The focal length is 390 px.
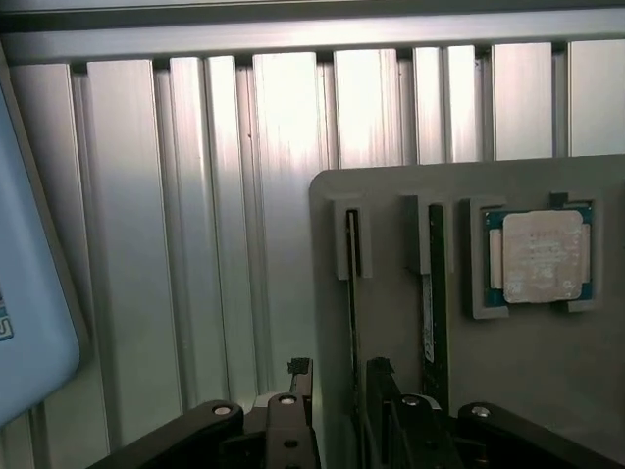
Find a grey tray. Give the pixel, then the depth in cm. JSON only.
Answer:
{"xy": [547, 378], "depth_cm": 19.8}

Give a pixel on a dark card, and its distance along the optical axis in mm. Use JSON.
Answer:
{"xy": [436, 294], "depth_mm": 172}

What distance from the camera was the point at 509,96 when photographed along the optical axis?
0.20 meters

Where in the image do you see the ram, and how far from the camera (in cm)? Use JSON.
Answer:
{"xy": [352, 294], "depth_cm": 17.8}

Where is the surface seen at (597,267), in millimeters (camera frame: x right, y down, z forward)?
(136, 16, 183)

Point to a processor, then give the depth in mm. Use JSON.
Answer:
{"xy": [539, 256], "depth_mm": 179}

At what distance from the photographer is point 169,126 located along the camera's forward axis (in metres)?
0.19

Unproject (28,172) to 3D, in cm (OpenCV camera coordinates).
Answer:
(-12.3, -2.7, 16.6)

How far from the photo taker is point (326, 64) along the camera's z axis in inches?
7.66

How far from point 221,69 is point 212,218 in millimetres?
73

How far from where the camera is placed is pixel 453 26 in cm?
19.2

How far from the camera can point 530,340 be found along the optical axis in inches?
7.72

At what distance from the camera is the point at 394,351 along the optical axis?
19.3cm

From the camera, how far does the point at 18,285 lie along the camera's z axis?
0.16 m

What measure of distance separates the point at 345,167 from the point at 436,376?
108mm

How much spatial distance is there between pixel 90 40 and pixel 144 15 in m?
0.03

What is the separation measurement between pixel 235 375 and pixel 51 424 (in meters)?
0.10

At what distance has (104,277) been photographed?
0.19m
